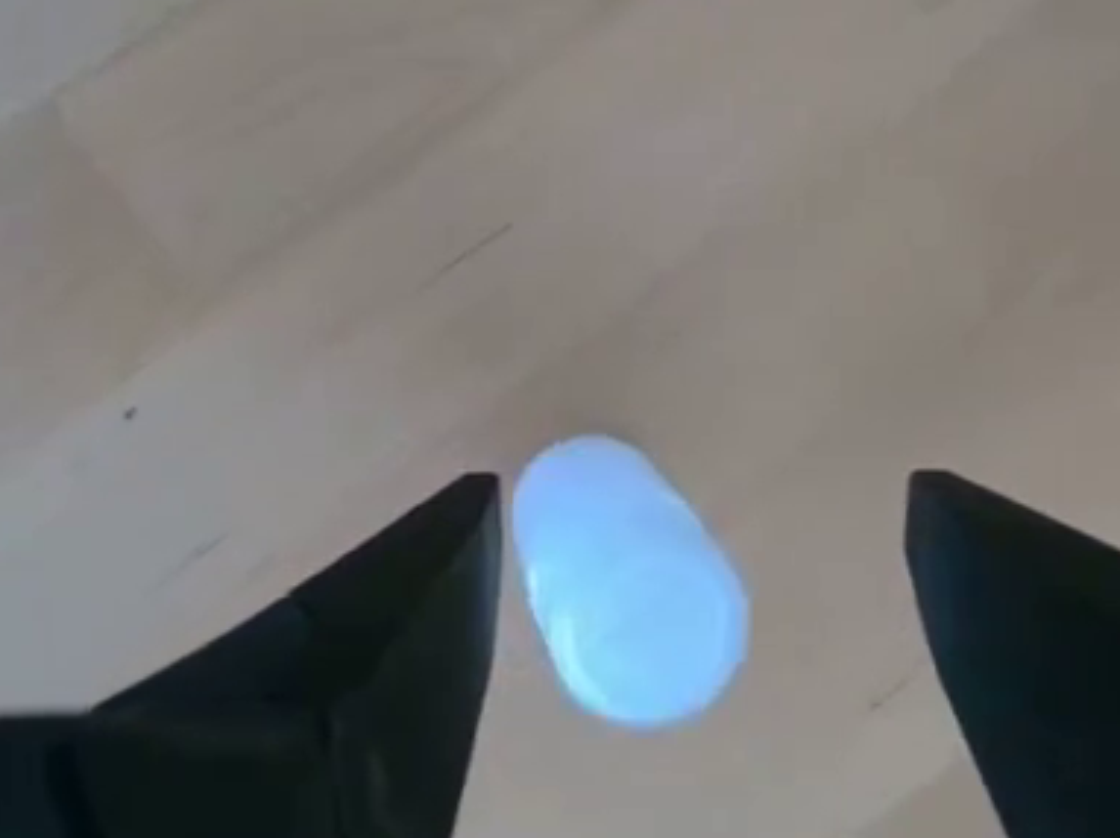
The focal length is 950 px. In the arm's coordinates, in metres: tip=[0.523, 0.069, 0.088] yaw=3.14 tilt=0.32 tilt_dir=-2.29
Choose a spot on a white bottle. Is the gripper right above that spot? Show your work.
White bottle: at (637, 590)
Going straight down, the gripper lands at: (564, 405)
Offset right in the picture: about -0.001 m
Offset up in the picture: about -0.017 m
Picture right, in the arm's axes = (cos(yaw), sin(yaw)) = (cos(3.14), sin(3.14)) = (-1.000, 0.002)
Picture up, in the arm's axes = (-sin(yaw), cos(yaw)) = (-0.002, -1.000)
Move = offset right * picture right + offset up * picture up = -0.001 * (-1.000, 0.002) + (-0.017) * (-0.002, -1.000) = (0.001, 0.017) m
New position = tip + move = (0.523, 0.069) + (0.001, 0.017) = (0.524, 0.086) m
Length of the move = sqrt(0.001^2 + 0.017^2) = 0.017 m
Lined up (within 0.02 m)? 0.017 < 0.02, so yes
